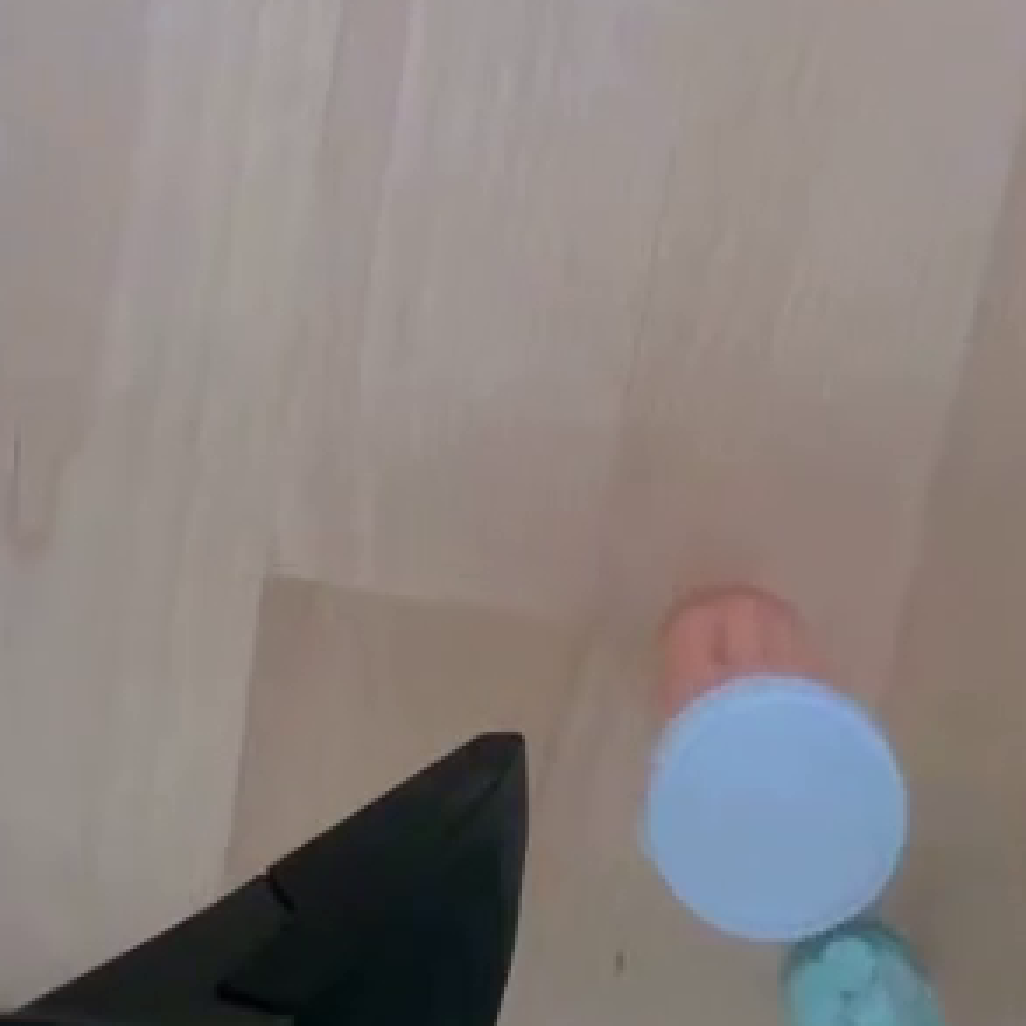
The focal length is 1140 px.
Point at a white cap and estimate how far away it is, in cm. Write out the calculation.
Location: (779, 789)
Edges: (775, 677), (775, 940)
Span in the image = 940 - 677 = 263 px
Actual span ≈ 2.6 cm
Distance from the camera = focal length × actual span / span in the image = 1140 × 2.6 / 263 = 11.3 cm
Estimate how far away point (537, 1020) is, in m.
0.18
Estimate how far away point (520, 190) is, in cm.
15.6
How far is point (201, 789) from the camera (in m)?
0.17
